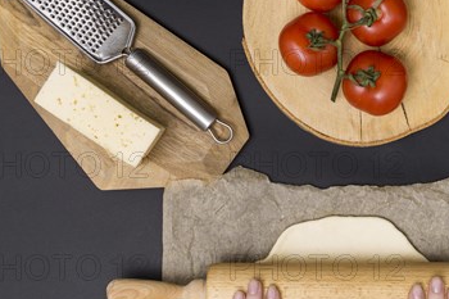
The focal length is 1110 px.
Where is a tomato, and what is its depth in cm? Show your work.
Position in the image: (375, 82)
Edges: (375, 50), (376, 116)
Size in the image = √((376 - 375)² + (116 - 50)²) = 66 px
True size ≈ 6.2 cm
Depth = focal length × true size / size in the image = 1110 × 6.2 / 66 = 104.3 cm
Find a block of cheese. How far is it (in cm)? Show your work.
Position in the image: (98, 116)
Edges: (45, 81), (149, 149)
Size in the image = √((149 - 45)² + (149 - 81)²) = 124 px
True size ≈ 11.8 cm
Depth = focal length × true size / size in the image = 1110 × 11.8 / 124 = 105.6 cm
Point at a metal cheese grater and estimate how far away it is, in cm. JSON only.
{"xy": [109, 36], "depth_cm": 107.4}
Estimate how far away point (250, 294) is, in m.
1.053
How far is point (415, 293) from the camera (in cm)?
105.5
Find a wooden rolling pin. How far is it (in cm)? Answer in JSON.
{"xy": [330, 290], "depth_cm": 104.4}
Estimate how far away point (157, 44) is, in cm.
109.1
